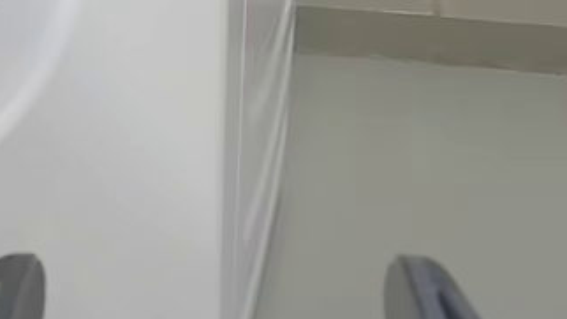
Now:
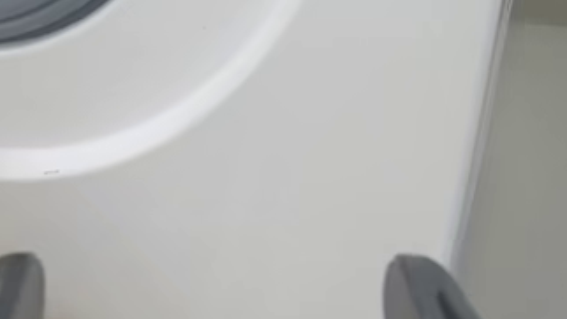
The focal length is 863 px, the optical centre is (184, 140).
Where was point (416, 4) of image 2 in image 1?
[157, 40]
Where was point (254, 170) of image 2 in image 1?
[41, 190]
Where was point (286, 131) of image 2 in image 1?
[65, 154]
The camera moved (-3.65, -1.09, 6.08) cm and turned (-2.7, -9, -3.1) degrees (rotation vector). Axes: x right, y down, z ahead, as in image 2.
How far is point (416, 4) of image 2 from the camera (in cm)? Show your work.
Same point in image 1: (157, 40)
Lens distortion: small
Without the rotation = (157, 40) rotated by (2.7, 9, 3.1) degrees = (300, 0)
Disparity in x = 300 - 416 = -116 px
Pixels from centre = 300 - 184 = 116 px
Depth = (focal length * move right - pixels from centre * move ahead) / disparity = (863 * (-3.65) - 116 * 6.08) / (-116) = (-3149.95 - 705.28) / (-116) = -3855.23 / (-116) = 33.2 cm
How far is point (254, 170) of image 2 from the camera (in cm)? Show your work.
Same point in image 1: (41, 190)
Lens distortion: small
Without the rotation = (41, 190) rotated by (2.7, 9, 3.1) degrees = (177, 145)
Disparity in x = 177 - 254 = -77 px
Pixels from centre = 177 - 184 = -7 px
Depth = (focal length * move right - pixels from centre * move ahead) / disparity = (863 * (-3.65) - (-7) * 6.08) / (-77) = (-3149.95 - (-42.56)) / (-77) = -3107.39 / (-77) = 40.4 cm
